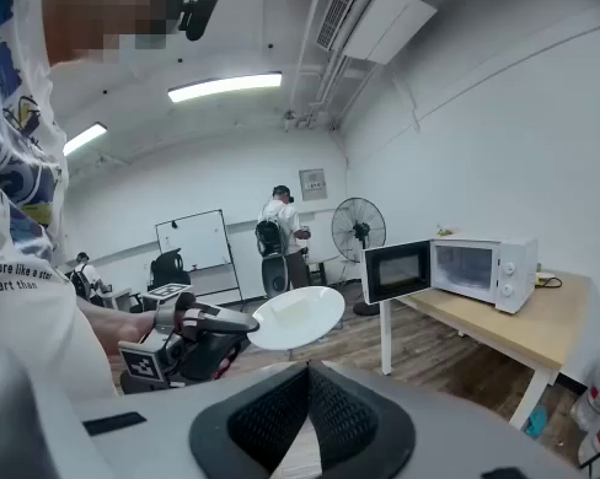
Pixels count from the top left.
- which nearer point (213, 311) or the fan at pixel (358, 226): Point (213, 311)
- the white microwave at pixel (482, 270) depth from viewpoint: 0.63 meters
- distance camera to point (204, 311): 0.24 meters
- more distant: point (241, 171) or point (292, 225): Point (241, 171)
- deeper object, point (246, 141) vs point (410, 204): Point (246, 141)
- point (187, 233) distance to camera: 2.73 meters
